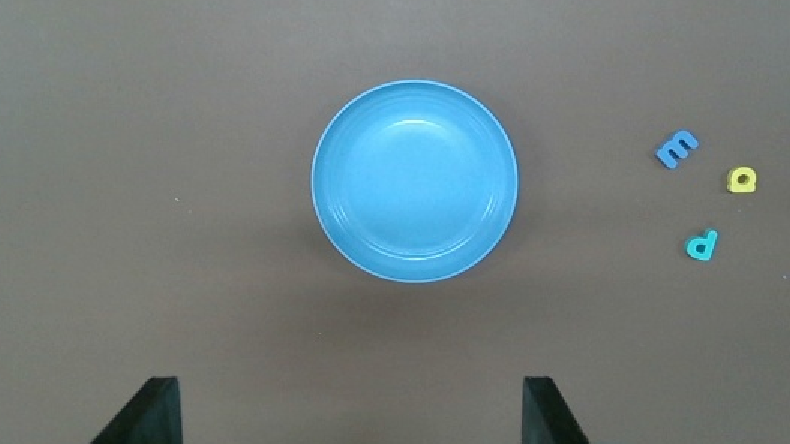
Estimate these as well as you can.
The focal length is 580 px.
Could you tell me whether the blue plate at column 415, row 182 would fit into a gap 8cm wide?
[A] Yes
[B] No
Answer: [B]
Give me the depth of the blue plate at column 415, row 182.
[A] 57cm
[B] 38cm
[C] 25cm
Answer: [A]
